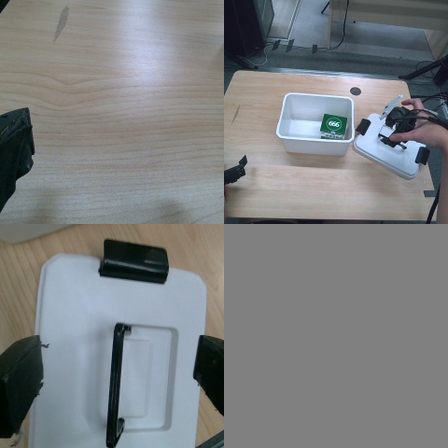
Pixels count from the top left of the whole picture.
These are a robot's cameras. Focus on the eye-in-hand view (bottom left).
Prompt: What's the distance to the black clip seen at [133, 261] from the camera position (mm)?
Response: 190 mm

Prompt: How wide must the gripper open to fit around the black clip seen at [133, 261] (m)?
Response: 0.032 m

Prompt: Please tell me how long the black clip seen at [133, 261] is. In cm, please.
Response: 6.4 cm

